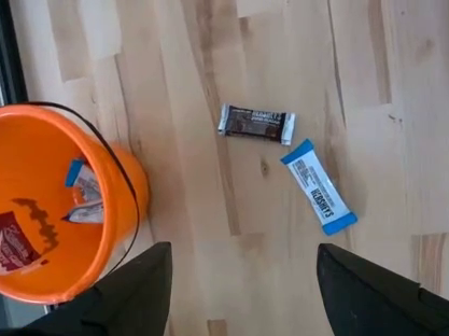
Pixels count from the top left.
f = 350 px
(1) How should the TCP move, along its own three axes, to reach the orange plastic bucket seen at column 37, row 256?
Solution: 19.0 cm left, 12.1 cm down, 21.2 cm forward
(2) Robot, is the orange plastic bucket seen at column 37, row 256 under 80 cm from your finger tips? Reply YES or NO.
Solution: YES
